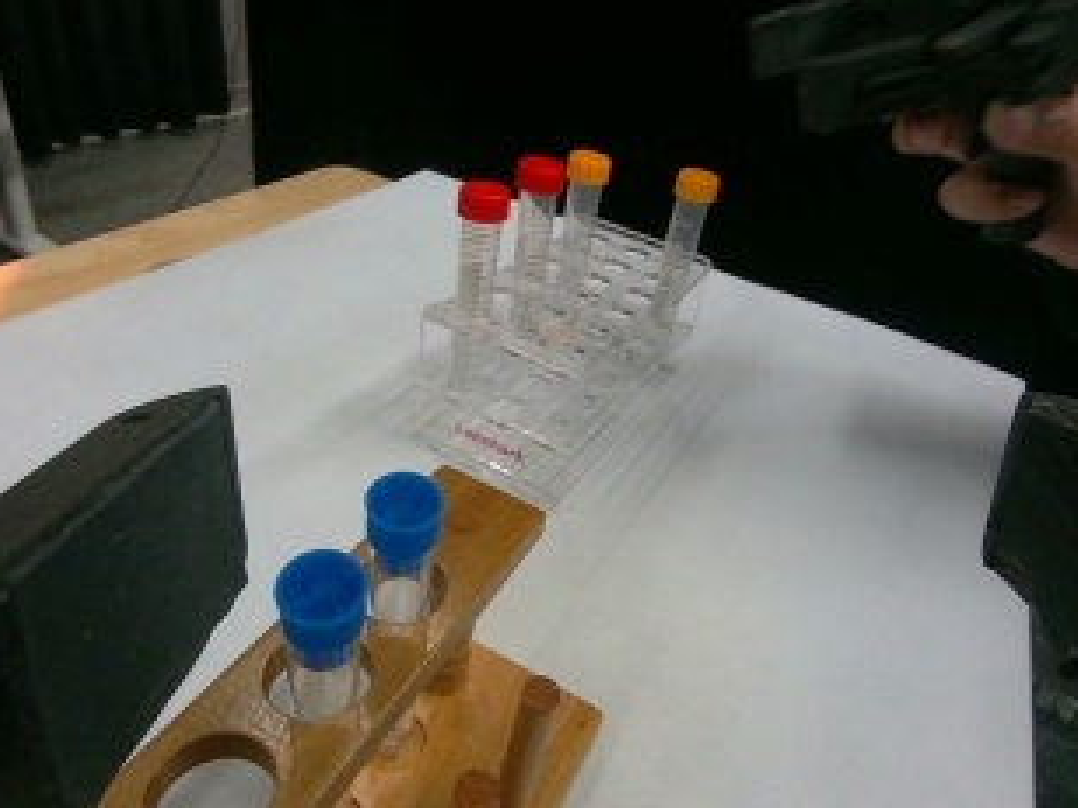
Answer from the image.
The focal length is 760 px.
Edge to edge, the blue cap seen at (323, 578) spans 0.015 metres.
